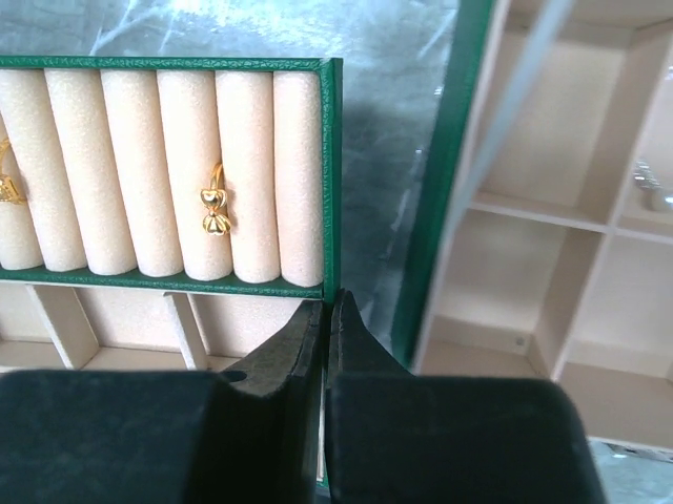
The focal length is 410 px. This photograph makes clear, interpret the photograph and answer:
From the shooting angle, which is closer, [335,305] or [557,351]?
[335,305]

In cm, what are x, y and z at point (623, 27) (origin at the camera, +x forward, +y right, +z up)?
(17.1, 11.7, 9.3)

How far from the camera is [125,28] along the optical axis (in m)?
0.191

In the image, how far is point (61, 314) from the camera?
0.498 feet

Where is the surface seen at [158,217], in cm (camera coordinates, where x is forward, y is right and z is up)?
(12.7, -5.7, 1.0)

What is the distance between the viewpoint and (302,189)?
0.119 m

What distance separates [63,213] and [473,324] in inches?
7.43

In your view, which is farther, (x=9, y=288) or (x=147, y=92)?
(x=9, y=288)

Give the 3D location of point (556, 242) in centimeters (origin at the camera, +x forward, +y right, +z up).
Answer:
(20.2, 10.4, 0.4)

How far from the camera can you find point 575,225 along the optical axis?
0.169m

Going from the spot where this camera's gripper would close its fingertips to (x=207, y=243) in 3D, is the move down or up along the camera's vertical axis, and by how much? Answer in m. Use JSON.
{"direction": "up", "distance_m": 0.020}

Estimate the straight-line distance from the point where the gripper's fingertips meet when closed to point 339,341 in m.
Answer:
0.053

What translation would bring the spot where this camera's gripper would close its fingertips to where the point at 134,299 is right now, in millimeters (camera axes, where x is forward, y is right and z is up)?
(8, -75, -1)

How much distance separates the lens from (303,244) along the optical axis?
0.410ft

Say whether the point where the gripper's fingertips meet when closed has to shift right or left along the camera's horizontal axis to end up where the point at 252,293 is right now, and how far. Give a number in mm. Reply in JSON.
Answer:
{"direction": "left", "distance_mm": 24}

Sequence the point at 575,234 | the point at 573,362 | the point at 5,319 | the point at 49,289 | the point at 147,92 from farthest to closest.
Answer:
1. the point at 573,362
2. the point at 575,234
3. the point at 5,319
4. the point at 49,289
5. the point at 147,92

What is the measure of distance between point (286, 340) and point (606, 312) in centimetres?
18.9

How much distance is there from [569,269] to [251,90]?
0.540ft

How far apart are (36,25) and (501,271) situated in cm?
25.4

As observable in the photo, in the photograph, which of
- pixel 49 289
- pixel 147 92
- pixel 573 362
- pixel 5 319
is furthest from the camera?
pixel 573 362

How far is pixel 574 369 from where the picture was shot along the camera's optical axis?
22.3 centimetres

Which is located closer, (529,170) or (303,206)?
(303,206)

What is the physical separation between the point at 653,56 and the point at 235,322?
193 mm

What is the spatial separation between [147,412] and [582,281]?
7.66 inches

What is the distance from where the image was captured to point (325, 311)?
0.124 m

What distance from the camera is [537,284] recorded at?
209 mm

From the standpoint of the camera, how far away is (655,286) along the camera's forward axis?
0.667 feet
